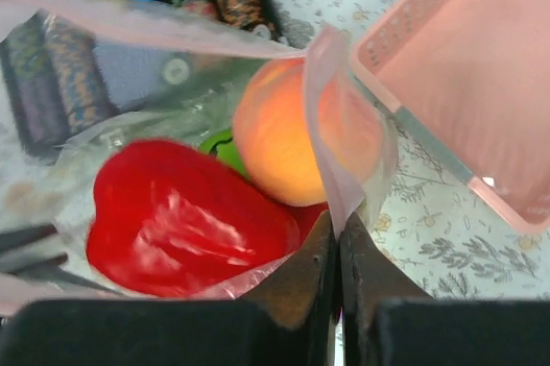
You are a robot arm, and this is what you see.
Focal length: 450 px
Sideways direction to move the gripper toward the orange fruit @ (289,133)?
[A] left
[B] right
A
In the direction the gripper is pointing, would moving 9cm take the fingertips beyond the orange fruit @ (289,133)?
[A] No
[B] Yes
B
